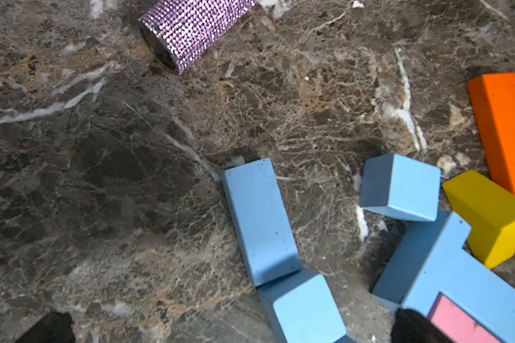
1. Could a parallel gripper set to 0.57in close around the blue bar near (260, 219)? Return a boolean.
False
